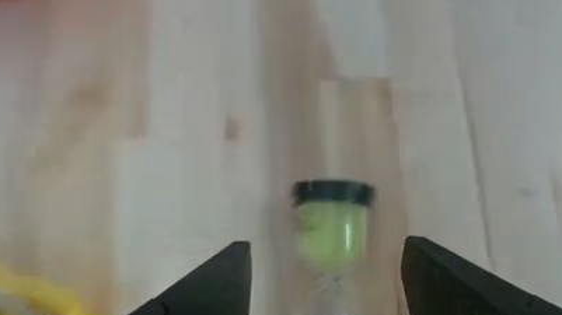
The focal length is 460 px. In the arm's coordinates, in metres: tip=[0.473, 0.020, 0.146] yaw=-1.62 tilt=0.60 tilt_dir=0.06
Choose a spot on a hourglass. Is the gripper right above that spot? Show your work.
Hourglass: at (331, 277)
Spot straight below the gripper: (330, 277)
Error right in the image ≈ 0.001 m
Error up in the image ≈ 0.000 m
Image right, in the arm's axes = (cos(yaw), sin(yaw)) = (cos(-1.62), sin(-1.62)) = (-0.049, -0.999)
Image up, in the arm's axes = (-sin(yaw), cos(yaw)) = (0.999, -0.049)
Move = error right × image right + error up × image up = 0.001 × (-0.049, -0.999) + 0.000 × (0.999, -0.049) = (0.000, -0.001) m
Target = tip + move = (0.473, 0.020) + (0.000, -0.001) = (0.473, 0.019) m
Distance to move = √(0.000² + (-0.001)²) = 0.001 m
Lined up (within 0.02 m)? 0.001 < 0.02, so yes
